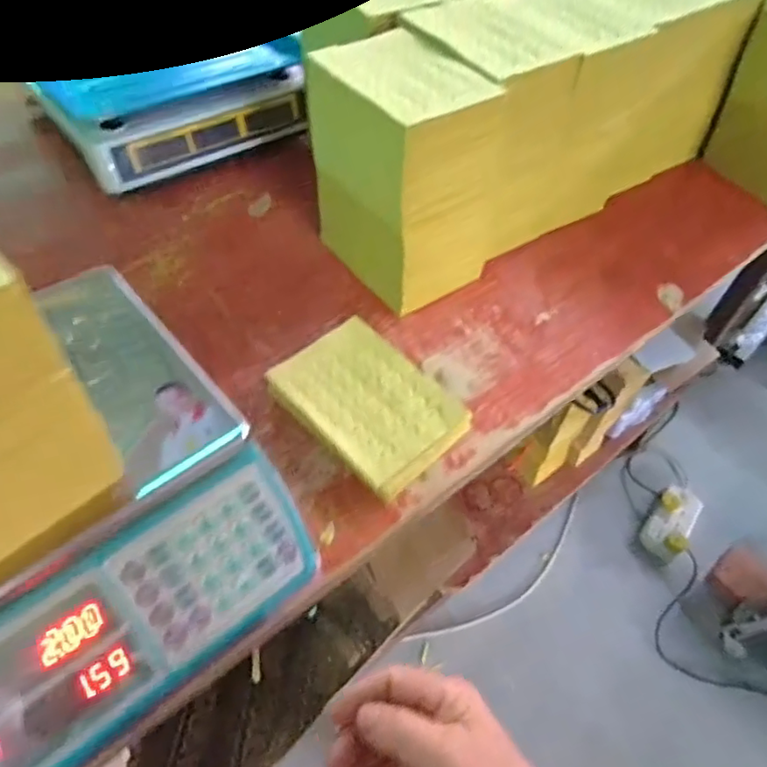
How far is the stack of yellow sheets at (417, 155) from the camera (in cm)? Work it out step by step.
Endpoints: (404, 29), (404, 314)
Real size ≈ 30.2 cm
Size in the image = 314 - 29 = 285 px
Focal length ≈ 580 px
Distance = focal length × real size / size in the image = 580 × 30.2 / 285 = 61.5 cm
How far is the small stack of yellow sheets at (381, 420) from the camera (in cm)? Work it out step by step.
Endpoints: (309, 344), (435, 463)
Real size ≈ 16.4 cm
Size in the image = √((435 - 309)² + (463 - 344)²) = 173 px
Distance = focal length × real size / size in the image = 580 × 16.4 / 173 = 55.0 cm
